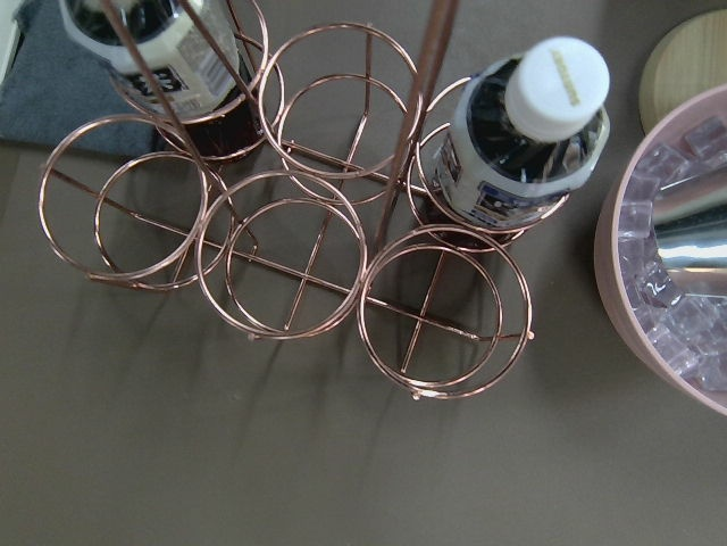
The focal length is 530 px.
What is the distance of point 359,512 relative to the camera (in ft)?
1.187

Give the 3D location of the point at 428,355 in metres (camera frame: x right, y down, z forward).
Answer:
(0.045, 0.060, 0.374)

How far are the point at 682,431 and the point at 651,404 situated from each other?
0.028m

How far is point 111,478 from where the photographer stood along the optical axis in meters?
0.363

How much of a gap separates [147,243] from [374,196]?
0.555 feet

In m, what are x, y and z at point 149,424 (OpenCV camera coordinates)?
(-0.151, 0.107, 0.368)

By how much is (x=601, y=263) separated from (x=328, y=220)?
0.184 metres

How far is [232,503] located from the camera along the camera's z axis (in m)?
0.362

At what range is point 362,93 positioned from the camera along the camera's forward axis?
397 millimetres

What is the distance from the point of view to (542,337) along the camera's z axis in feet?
1.231

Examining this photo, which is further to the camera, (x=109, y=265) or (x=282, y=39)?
(x=282, y=39)

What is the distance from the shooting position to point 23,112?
37.7 centimetres

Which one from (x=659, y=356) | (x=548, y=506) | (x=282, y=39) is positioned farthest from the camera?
(x=282, y=39)

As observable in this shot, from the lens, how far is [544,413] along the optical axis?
1.211ft

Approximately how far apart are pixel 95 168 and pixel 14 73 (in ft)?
0.291

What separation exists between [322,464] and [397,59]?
301 mm

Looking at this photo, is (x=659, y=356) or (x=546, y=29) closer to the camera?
(x=659, y=356)

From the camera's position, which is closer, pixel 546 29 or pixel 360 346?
pixel 360 346

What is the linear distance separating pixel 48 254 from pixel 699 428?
481 mm

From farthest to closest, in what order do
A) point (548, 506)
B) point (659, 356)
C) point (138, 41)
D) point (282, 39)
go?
point (282, 39)
point (548, 506)
point (659, 356)
point (138, 41)

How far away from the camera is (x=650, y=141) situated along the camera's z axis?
0.294 metres

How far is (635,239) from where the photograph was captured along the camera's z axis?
1.016 feet

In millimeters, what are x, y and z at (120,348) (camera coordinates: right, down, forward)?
(-173, 55, 373)
